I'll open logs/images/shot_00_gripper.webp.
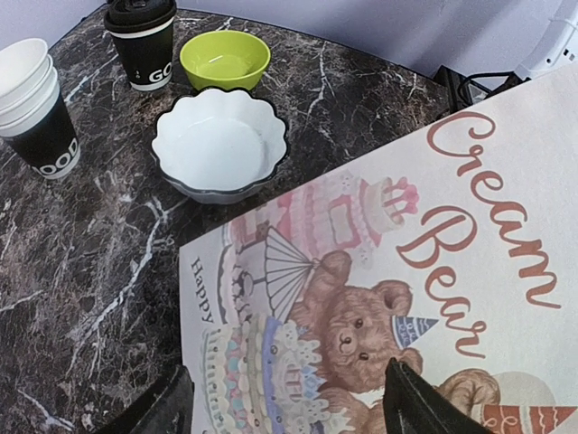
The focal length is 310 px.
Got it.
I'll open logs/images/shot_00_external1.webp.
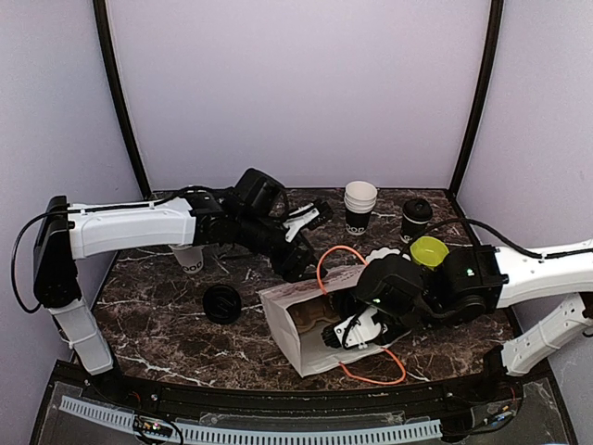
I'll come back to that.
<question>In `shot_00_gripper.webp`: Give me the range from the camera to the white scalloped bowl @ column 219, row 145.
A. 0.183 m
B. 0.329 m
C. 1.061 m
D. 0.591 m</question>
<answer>B</answer>
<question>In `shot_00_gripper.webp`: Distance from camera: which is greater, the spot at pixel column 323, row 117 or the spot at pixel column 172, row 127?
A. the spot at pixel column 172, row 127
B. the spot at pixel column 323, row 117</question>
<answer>B</answer>
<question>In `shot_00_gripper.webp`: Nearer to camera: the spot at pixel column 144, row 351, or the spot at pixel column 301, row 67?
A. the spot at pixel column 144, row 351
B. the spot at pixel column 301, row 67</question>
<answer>A</answer>
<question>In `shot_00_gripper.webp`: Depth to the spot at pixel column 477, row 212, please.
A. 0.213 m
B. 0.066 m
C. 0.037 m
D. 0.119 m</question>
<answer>D</answer>
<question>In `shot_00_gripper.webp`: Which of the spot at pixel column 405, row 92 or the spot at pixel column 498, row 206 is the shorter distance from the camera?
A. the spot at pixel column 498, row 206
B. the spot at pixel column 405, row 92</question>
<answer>A</answer>
